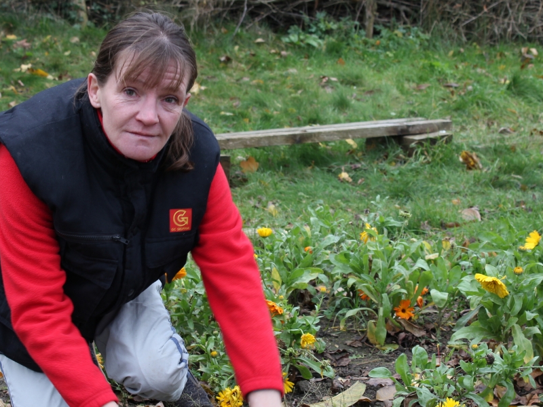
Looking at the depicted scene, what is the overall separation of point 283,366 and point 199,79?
461 centimetres

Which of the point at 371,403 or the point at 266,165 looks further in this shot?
the point at 266,165

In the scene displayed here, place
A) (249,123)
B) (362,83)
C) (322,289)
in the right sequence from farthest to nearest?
(362,83), (249,123), (322,289)

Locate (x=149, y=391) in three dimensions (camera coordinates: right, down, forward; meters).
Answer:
(-0.39, 0.59, 2.08)

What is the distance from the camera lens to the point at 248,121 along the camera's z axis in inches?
223

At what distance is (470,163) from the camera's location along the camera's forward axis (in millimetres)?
4975

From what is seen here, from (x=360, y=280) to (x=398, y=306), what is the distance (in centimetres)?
19

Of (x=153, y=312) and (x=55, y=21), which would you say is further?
(x=55, y=21)

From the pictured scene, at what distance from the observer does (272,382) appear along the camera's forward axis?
1723 millimetres

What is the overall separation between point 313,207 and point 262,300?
2387 millimetres

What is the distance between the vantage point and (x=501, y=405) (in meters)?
2.07

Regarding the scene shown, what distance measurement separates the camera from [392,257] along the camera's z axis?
2.77 meters

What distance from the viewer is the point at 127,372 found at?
2070 mm

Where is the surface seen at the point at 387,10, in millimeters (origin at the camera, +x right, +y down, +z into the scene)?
(1437, -2384, 8139)

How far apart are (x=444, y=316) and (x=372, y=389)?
62 centimetres

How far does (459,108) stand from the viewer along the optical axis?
6040 millimetres

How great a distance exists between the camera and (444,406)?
75.7 inches

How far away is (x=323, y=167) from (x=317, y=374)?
107 inches

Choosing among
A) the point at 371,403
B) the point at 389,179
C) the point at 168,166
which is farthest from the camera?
the point at 389,179

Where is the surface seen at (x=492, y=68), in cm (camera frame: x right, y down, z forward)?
(244, -150, 730)

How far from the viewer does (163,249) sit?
6.24ft

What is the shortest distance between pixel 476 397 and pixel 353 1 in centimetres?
662
